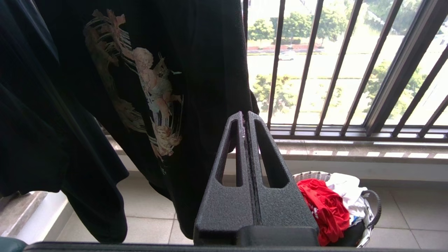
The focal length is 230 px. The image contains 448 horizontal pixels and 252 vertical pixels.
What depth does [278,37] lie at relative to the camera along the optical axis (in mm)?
857

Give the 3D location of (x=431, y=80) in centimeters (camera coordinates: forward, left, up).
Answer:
(92.2, -85.0, 18.7)

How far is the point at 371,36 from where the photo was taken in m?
0.840

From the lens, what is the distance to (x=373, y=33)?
83.2 cm

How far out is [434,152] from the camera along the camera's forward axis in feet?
3.583

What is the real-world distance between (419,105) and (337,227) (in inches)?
29.17

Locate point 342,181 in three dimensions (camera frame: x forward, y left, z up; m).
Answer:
(0.912, -0.480, -0.219)

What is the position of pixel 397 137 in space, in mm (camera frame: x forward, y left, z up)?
(1105, -854, -52)

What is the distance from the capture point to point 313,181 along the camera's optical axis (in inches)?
36.05

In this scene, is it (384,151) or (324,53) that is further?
(384,151)

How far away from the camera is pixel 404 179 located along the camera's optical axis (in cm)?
120.6

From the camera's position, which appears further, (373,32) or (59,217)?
(59,217)

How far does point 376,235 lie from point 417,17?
0.954 m

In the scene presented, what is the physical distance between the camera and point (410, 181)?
1.210 metres

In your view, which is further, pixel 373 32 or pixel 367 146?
pixel 367 146

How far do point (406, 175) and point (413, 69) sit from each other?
1.942 feet

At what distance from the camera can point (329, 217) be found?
0.742 meters

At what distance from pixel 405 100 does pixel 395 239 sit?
0.654 m

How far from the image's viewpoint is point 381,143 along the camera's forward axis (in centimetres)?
115.2

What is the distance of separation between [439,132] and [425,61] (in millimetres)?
430

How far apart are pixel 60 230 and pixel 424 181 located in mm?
1938
